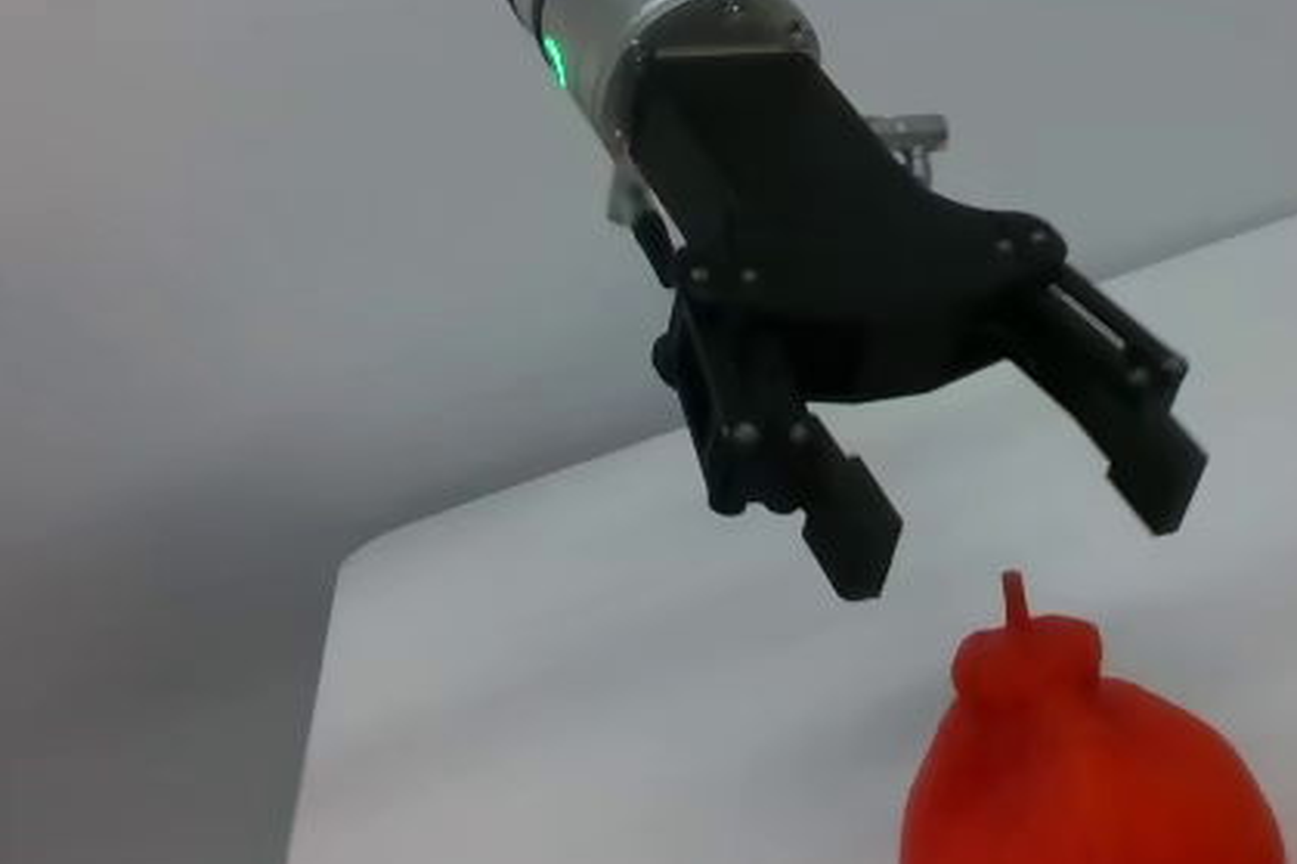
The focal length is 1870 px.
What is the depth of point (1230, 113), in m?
0.91
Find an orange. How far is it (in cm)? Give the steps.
Pixel: (1088, 828)
Edges: (920, 764), (1245, 764)
Span in pixels = 1245 − 920 = 325 px
Real span ≈ 7.0 cm
Distance from the camera = focal length × real span ÷ span in pixels = 1870 × 7.0 ÷ 325 = 40.3 cm
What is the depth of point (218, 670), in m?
0.85
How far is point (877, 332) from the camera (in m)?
0.37
